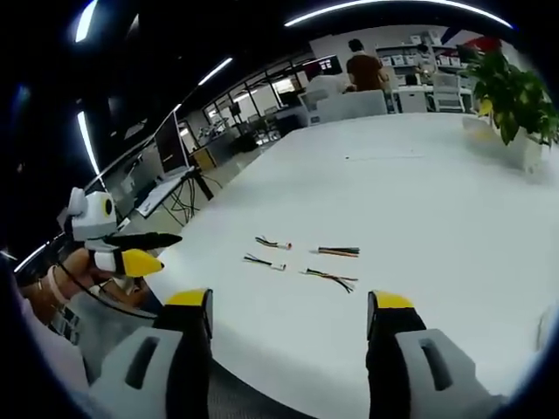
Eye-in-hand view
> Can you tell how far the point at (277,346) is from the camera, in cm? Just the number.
19.2
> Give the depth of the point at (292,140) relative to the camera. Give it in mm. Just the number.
969
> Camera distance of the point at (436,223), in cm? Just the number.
23.1
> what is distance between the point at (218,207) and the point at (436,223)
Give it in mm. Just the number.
611
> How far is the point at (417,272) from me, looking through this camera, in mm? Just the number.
192
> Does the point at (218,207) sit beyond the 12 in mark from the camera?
Yes
